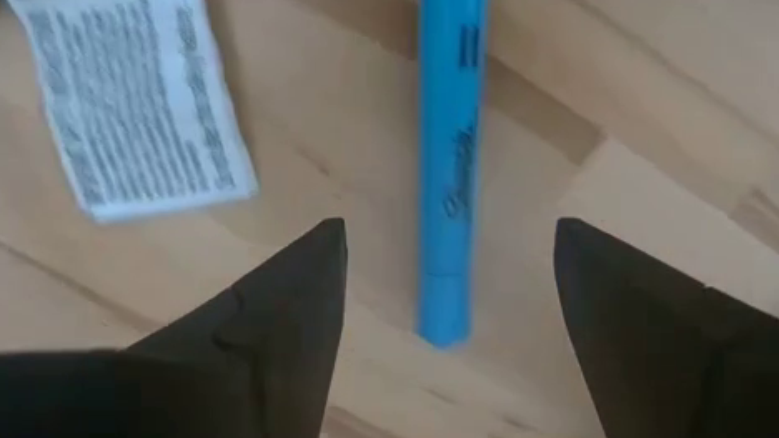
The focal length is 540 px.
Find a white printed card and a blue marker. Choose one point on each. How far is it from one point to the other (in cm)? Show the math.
White printed card: pixel (133, 55), depth ≈ 15.1 cm
Blue marker: pixel (451, 145), depth ≈ 15.1 cm
Offset across the image ≈ 9.3 cm
Depth offset = 15.1 − 15.1 = 0.0 cm
Distance = √(offset across the image² + depth offset²) = √(9.3² + 0.0²) = 9.3 cm
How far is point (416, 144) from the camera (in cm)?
16.4
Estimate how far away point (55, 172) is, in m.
0.17
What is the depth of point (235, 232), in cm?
17.2
